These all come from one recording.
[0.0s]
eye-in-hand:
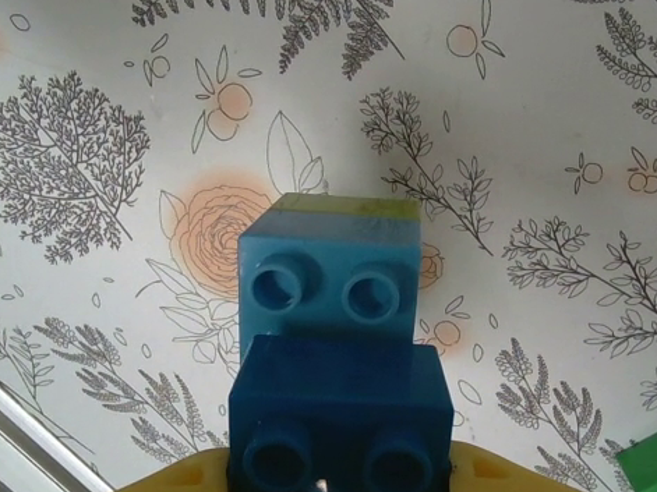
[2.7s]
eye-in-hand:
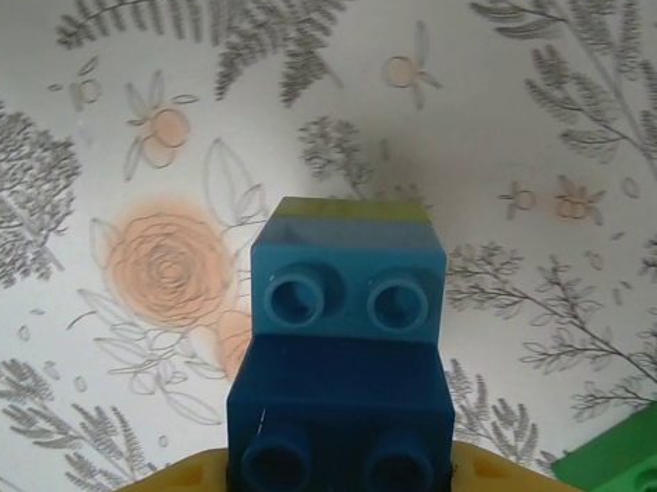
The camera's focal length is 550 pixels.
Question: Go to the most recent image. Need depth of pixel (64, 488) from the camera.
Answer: 196 mm

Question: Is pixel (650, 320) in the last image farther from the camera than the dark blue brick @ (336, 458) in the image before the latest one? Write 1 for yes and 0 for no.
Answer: 1

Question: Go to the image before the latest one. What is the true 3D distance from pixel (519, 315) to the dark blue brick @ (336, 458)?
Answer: 112 mm

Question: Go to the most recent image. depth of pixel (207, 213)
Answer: 165 mm

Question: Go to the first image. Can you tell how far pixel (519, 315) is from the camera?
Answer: 170 mm

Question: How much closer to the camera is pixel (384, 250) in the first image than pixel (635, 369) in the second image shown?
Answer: 87 mm

